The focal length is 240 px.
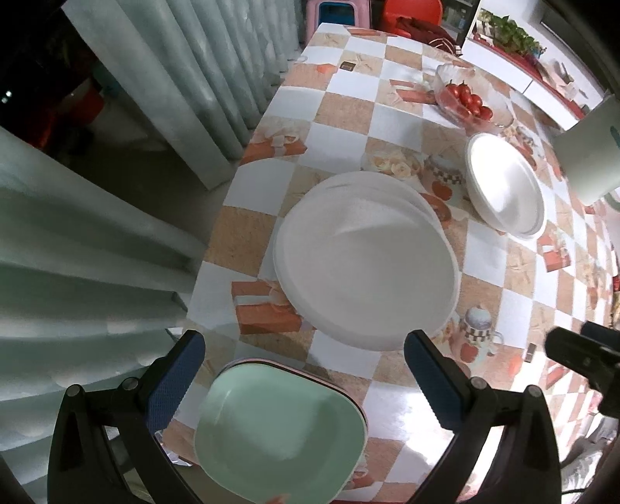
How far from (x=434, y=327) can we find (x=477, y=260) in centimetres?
13.6

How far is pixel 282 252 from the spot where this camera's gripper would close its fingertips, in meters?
0.05

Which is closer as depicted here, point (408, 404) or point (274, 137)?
point (408, 404)

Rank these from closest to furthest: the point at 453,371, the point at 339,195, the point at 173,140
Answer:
the point at 453,371 → the point at 339,195 → the point at 173,140

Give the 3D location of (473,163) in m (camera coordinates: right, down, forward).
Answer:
(0.171, -0.102, 0.180)

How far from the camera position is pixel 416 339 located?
0.291 feet

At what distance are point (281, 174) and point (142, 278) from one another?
49.4 cm

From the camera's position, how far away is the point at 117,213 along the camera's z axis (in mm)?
364

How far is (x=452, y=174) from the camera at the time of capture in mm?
223

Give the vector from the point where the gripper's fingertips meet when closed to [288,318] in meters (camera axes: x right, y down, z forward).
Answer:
(-0.014, 0.015, 0.083)

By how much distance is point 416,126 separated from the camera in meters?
0.24

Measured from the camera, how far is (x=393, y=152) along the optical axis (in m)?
0.23

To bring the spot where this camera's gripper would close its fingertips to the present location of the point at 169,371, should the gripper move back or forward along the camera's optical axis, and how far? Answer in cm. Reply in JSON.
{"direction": "back", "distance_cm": 6.2}

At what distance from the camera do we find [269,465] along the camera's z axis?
0.544ft

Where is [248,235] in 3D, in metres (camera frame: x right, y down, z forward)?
(-0.054, -0.028, 0.227)

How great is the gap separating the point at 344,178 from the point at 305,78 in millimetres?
202

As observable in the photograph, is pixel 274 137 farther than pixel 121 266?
No

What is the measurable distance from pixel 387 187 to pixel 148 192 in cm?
111.1

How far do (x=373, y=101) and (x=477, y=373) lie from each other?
1.138 feet

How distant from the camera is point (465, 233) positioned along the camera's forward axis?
0.697 ft

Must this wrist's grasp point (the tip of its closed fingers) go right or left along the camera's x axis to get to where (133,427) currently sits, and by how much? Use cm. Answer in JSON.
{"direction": "left", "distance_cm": 4.7}

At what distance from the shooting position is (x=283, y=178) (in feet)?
0.77

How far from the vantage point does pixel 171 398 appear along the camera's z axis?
0.216 feet

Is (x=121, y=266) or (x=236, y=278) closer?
(x=236, y=278)

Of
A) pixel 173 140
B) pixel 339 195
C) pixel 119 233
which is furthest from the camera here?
pixel 173 140

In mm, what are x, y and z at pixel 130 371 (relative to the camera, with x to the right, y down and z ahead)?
(-495, 306, 492)

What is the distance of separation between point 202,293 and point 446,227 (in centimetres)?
25.9
